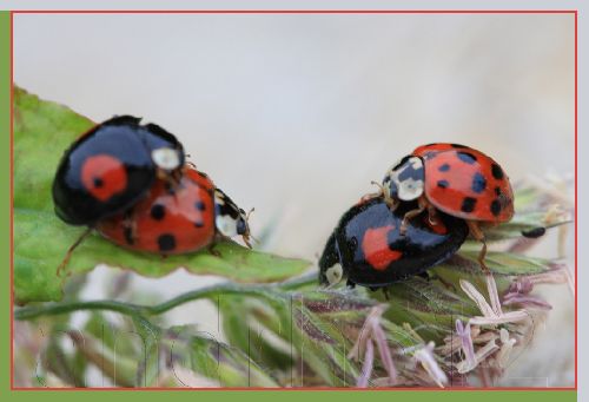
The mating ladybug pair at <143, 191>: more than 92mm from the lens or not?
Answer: no
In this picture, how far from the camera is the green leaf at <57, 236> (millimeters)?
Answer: 58mm
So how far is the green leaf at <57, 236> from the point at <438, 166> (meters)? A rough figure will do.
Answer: 0.02m
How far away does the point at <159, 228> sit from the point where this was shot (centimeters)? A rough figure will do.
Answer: 6cm
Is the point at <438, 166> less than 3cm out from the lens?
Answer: no
